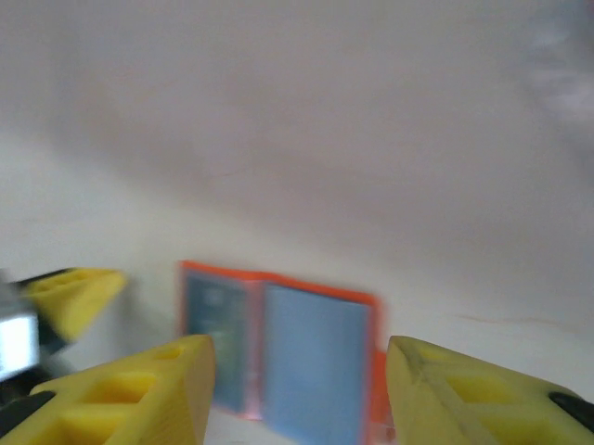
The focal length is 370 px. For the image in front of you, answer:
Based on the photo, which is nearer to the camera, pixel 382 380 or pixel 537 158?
pixel 537 158

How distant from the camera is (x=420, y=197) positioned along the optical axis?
0.174m

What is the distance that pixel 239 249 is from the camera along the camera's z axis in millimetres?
242

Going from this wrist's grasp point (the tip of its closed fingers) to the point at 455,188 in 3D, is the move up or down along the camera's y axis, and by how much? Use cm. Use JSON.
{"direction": "up", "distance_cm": 4.9}

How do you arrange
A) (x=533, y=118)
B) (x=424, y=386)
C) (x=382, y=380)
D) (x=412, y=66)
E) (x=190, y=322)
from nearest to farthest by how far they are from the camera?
(x=424, y=386), (x=533, y=118), (x=412, y=66), (x=382, y=380), (x=190, y=322)

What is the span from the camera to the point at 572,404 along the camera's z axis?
0.061 metres

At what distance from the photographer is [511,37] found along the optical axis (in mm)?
148

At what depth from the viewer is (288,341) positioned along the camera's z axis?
224 millimetres

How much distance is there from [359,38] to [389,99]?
0.036 m

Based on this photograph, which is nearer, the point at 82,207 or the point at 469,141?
the point at 469,141

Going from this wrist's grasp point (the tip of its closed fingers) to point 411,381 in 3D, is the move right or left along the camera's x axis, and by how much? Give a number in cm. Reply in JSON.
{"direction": "right", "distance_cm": 2.3}

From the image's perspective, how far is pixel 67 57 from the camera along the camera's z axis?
13.21 inches

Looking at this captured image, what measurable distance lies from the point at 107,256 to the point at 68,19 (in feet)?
0.715

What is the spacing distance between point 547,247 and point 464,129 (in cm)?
6.0

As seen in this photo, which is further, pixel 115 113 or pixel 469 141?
pixel 115 113

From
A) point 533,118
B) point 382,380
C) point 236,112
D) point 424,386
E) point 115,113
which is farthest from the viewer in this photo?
point 115,113

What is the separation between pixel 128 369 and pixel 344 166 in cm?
14.8

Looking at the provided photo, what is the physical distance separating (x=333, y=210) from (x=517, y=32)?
4.44 inches

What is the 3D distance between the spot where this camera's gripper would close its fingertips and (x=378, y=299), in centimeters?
10.6

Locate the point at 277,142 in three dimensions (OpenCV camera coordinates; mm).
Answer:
(-11, -48, 216)

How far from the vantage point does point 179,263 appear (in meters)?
0.277

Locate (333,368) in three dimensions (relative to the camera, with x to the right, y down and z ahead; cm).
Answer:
(2.2, 8.4, 20.9)

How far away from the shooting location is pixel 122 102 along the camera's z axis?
296mm

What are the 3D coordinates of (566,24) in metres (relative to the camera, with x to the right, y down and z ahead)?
(0.104, -0.076, 0.138)

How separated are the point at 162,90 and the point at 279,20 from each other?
0.109 metres

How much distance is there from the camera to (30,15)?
1.197 ft

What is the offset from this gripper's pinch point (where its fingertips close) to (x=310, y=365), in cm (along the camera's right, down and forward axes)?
(0.8, 5.2, 12.4)
